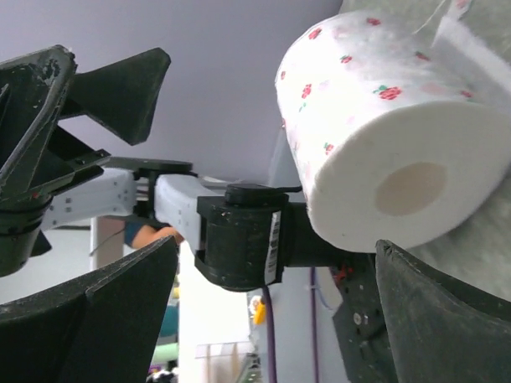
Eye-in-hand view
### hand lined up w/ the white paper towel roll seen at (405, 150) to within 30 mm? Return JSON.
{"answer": false}

